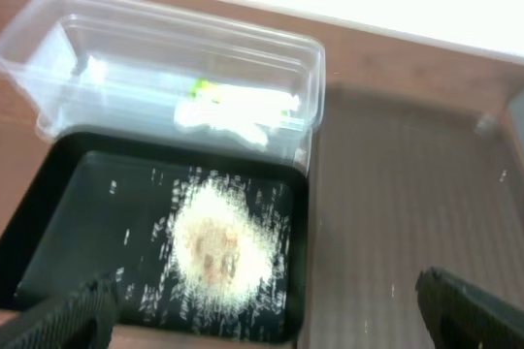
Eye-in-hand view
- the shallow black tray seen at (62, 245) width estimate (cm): 18.5
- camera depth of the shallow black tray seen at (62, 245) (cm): 31.0
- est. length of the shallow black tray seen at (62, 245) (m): 0.271
